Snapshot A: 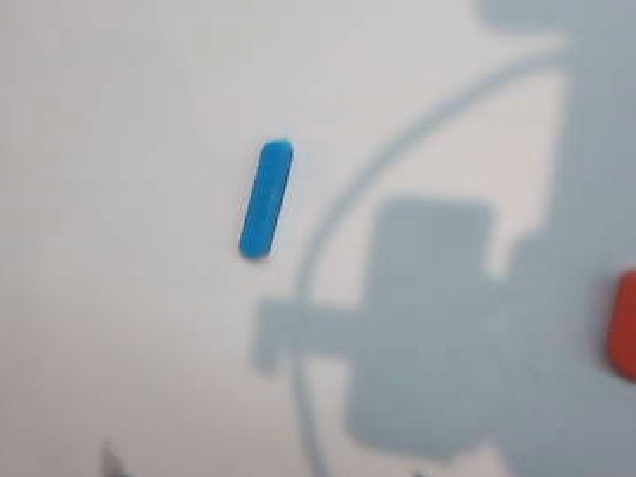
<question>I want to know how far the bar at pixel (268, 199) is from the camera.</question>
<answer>209mm.</answer>
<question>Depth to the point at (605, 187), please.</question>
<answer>179mm.</answer>
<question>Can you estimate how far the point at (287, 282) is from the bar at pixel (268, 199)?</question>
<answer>23mm.</answer>
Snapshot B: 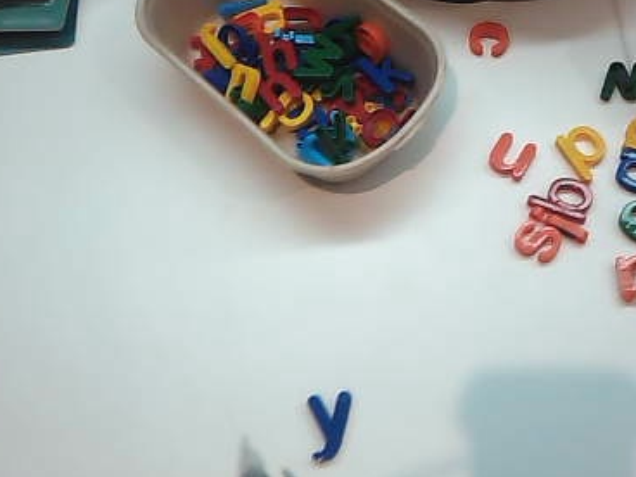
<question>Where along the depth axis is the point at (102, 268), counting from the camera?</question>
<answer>455mm.</answer>
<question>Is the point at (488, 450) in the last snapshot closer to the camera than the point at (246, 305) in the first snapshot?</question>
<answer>No.</answer>
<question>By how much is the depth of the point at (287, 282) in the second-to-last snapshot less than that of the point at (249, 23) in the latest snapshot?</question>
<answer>276mm.</answer>
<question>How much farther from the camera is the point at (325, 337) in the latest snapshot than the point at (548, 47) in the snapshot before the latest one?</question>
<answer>241mm.</answer>
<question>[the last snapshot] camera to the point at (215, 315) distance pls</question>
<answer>435mm.</answer>
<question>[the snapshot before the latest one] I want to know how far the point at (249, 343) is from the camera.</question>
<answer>218mm.</answer>
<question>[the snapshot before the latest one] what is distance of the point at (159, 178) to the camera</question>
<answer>223mm.</answer>
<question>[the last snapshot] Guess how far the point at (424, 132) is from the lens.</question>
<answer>460mm.</answer>
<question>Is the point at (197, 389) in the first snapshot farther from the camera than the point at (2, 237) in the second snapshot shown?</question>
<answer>No.</answer>
